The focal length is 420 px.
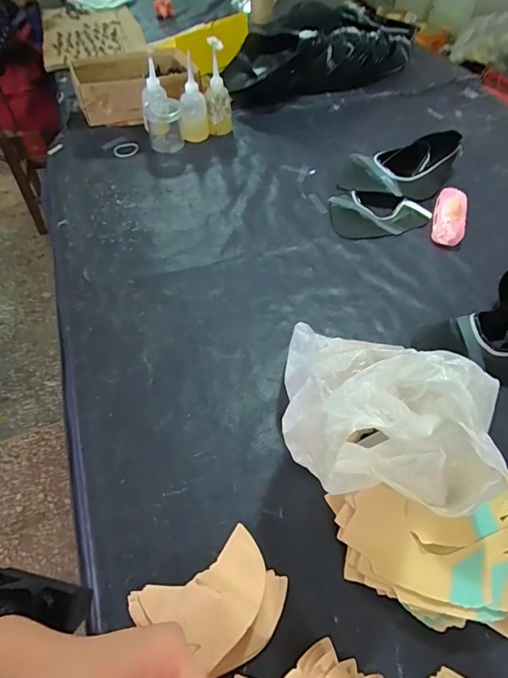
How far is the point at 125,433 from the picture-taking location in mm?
544

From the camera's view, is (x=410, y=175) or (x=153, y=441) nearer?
(x=153, y=441)

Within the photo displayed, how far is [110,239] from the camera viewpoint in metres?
0.786

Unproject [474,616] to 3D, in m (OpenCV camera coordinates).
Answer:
(0.213, 0.268, 0.404)

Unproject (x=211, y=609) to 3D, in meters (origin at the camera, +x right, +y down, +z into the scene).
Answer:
(-0.040, 0.252, 0.390)

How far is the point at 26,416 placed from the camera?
139.8 centimetres

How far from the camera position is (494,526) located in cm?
46.5

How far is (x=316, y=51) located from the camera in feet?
3.400

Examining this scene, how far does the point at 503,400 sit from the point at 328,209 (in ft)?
1.581

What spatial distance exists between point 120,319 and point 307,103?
864mm

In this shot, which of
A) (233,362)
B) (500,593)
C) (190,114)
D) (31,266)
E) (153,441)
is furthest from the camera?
(31,266)

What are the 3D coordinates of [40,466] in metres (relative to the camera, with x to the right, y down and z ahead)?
(-0.657, 0.391, 1.290)

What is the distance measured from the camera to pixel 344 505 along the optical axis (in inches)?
18.90

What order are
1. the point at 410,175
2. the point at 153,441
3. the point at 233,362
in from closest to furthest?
the point at 153,441 → the point at 233,362 → the point at 410,175

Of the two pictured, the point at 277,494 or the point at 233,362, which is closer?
the point at 277,494

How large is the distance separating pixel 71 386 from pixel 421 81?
1.309 metres

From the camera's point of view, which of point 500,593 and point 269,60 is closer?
point 500,593

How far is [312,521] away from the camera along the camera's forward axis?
1.583 feet

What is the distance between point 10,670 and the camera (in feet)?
0.781

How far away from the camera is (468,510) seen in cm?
43.2

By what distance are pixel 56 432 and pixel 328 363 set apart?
1.177m

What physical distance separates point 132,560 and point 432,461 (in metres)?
0.338

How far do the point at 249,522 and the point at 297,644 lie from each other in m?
0.123
